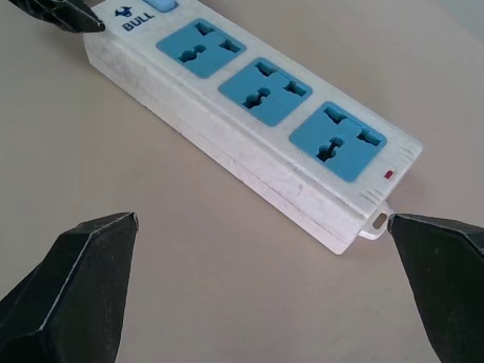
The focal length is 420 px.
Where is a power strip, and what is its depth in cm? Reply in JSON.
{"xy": [296, 139], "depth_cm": 19.3}
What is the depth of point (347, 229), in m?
0.185
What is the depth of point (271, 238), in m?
0.209
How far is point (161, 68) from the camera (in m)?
0.209
